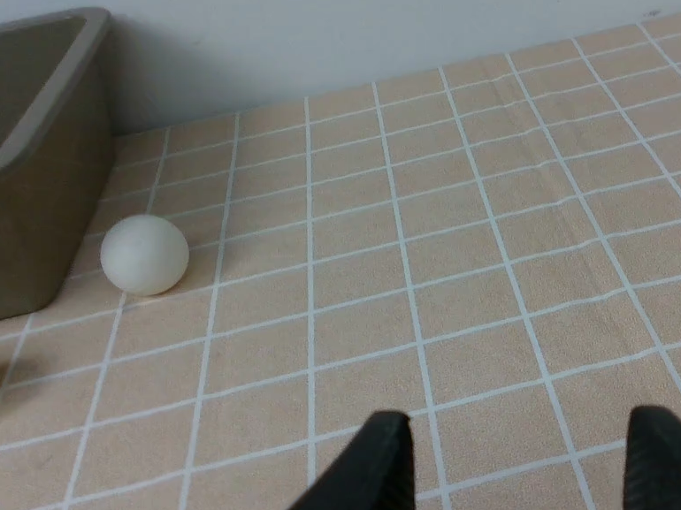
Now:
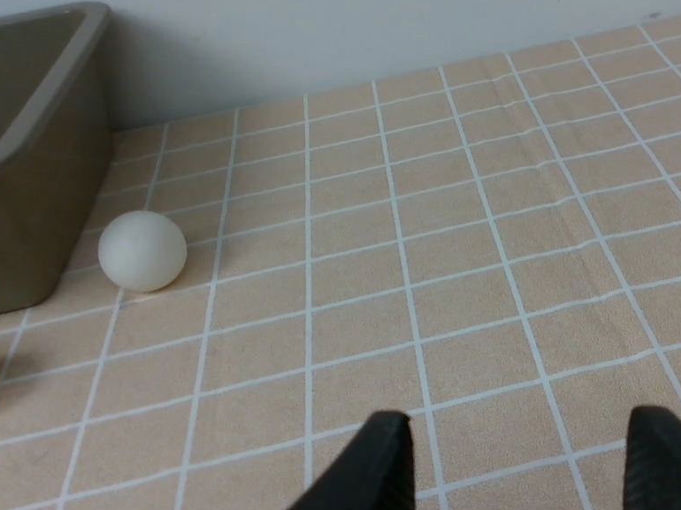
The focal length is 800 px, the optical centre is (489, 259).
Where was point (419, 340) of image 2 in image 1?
[421, 341]
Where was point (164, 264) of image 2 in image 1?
[167, 268]
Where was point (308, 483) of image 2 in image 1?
[309, 484]
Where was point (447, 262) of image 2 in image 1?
[449, 262]
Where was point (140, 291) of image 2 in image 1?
[142, 294]
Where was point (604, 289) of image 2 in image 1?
[606, 288]
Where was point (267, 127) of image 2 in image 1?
[268, 130]
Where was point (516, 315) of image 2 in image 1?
[518, 315]
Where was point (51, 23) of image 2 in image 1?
[52, 29]
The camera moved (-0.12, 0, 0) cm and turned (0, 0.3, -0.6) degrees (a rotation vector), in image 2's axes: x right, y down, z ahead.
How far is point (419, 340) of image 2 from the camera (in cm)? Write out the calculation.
Same point in image 1: (421, 341)
Lens distortion: small
Corrected for the turn = (421, 341) rotated by (0, -0.3, 0.6) degrees = (416, 340)
Disparity in x = 416 − 419 = -3 px, too small to triangulate
Depth by eye ≈ 35.3 cm
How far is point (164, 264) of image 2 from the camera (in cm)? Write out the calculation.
Same point in image 1: (167, 268)
Lens distortion: small
Corrected for the turn = (167, 268) rotated by (0, -0.3, 0.6) degrees = (162, 265)
Disparity in x = 162 − 164 = -2 px, too small to triangulate
Depth by eye ≈ 39.5 cm
